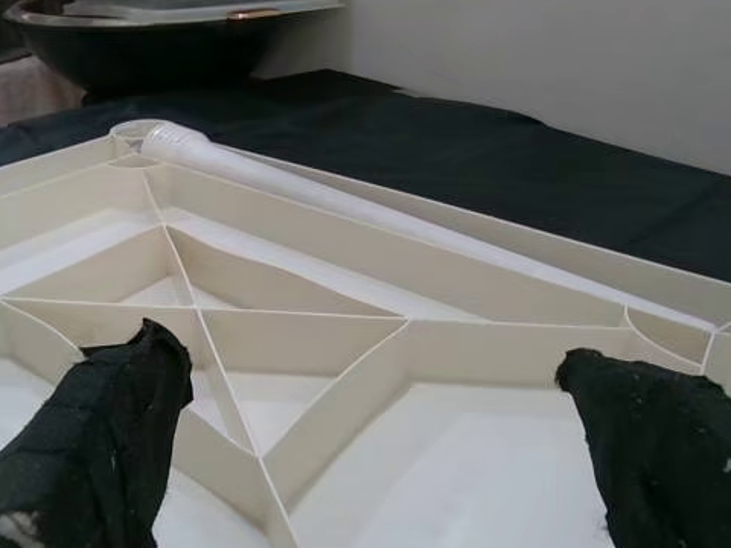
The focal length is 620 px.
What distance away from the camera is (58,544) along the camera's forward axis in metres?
0.06

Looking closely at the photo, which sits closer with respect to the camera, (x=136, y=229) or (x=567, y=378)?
(x=567, y=378)

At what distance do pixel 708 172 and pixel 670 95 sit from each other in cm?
8.6

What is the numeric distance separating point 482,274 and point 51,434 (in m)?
0.24

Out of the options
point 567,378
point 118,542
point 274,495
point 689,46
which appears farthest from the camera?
point 689,46

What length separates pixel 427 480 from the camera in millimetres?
213

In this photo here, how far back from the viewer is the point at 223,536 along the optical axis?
7.60 inches

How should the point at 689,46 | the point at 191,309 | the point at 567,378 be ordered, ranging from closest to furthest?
the point at 567,378 → the point at 191,309 → the point at 689,46

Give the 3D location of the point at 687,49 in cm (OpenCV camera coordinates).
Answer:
(29.3, -20.4, 57.8)

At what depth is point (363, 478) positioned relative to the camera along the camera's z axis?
212mm

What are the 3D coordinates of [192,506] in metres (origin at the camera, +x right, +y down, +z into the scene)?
(-0.057, 0.078, 0.201)

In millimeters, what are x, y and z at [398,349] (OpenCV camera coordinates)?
(13, 30, 242)

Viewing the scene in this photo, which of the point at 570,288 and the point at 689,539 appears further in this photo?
the point at 570,288

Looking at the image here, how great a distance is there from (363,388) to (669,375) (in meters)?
0.16

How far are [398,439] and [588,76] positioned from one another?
0.54 metres

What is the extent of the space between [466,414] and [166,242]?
0.620 feet

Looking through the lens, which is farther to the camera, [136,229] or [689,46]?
[689,46]

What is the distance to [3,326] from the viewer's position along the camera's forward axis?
241 millimetres

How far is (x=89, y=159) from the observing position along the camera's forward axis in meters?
0.41

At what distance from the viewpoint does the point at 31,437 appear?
6.5 centimetres

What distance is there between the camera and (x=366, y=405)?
0.23 meters

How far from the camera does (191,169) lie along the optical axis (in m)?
0.41
